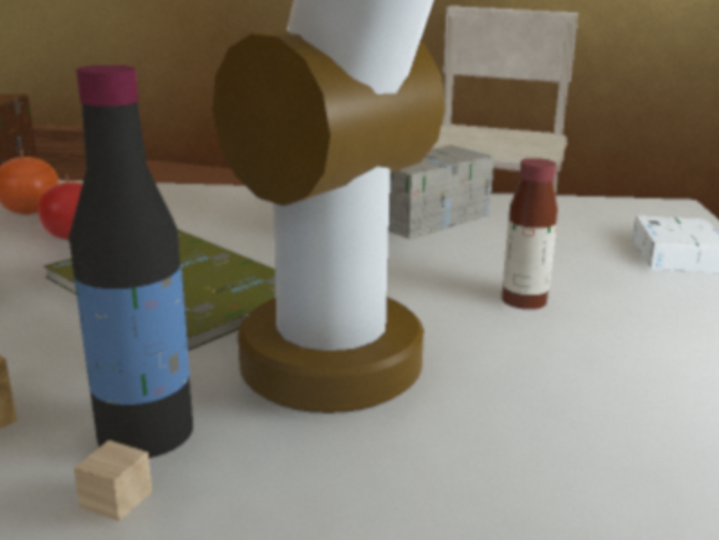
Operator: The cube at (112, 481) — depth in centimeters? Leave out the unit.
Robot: 41.9
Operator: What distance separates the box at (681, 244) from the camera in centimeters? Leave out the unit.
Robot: 75.2
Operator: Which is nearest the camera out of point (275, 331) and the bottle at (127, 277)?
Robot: bottle at (127, 277)
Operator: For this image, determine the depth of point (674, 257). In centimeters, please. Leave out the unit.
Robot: 75.6
